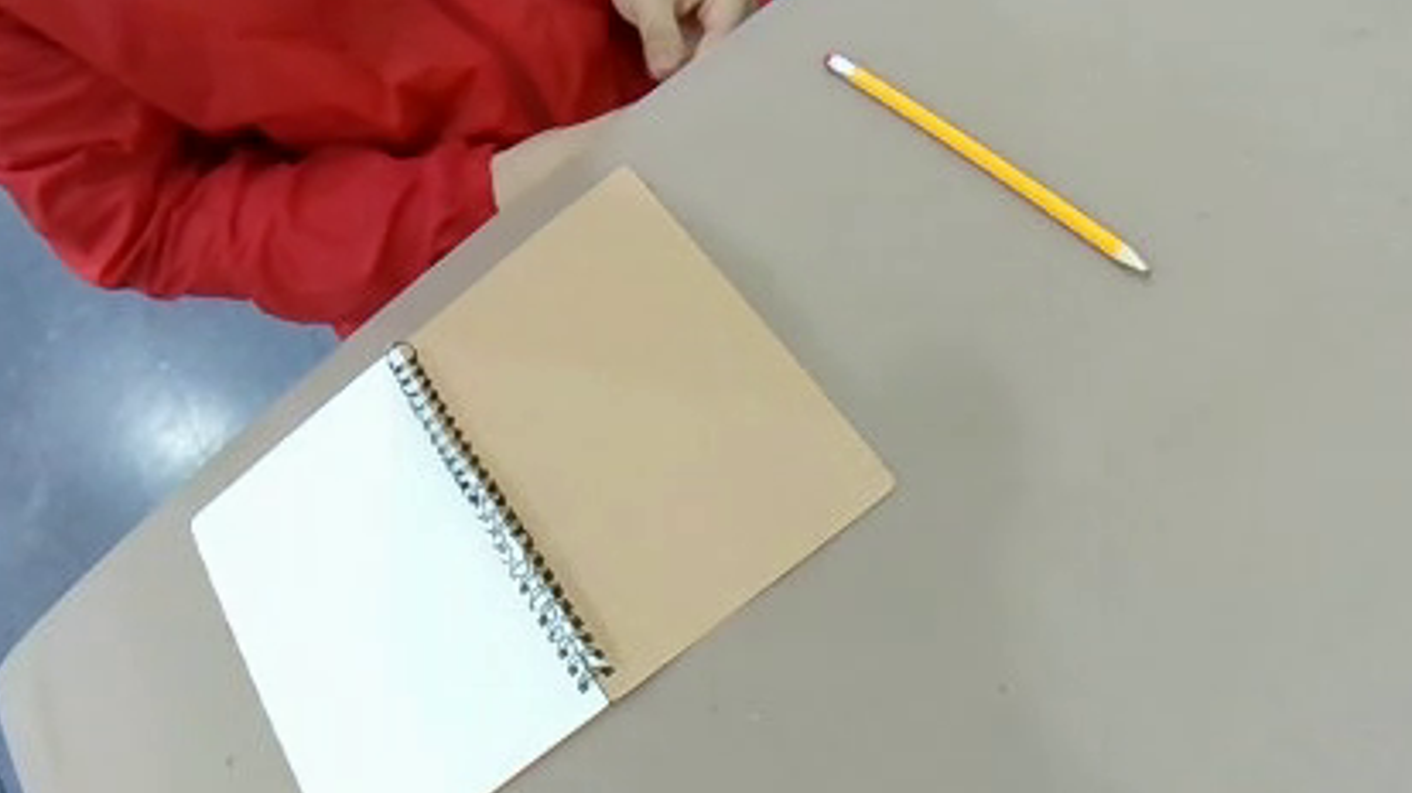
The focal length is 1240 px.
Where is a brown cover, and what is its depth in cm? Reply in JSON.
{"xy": [651, 415], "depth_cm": 51.2}
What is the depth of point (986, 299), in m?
0.480
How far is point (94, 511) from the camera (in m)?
1.766
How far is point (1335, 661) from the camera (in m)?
0.398
